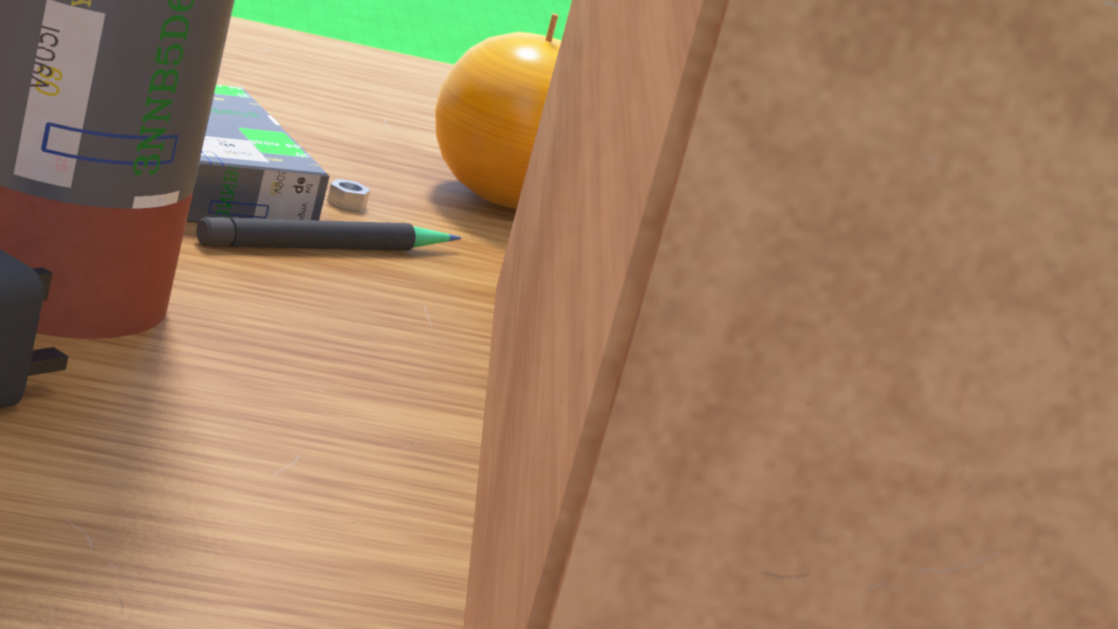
How far is the nut at (348, 195) from point (826, 522)? Answer: 463 mm
Camera-to-nut at (348, 195) range? Answer: 858 mm
What is the depth value of the pen at (315, 234)? Answer: 806 mm
Is point (274, 106) or is point (826, 522) the farther one from the camera? Answer: point (274, 106)
Which is farther away in this picture, point (652, 65) or point (1070, 95)? Answer: point (652, 65)
Estimate how far from the lens point (857, 579) is. Answer: 421 mm
Which one's nearer, point (72, 75) or point (997, 513)? Answer: point (997, 513)
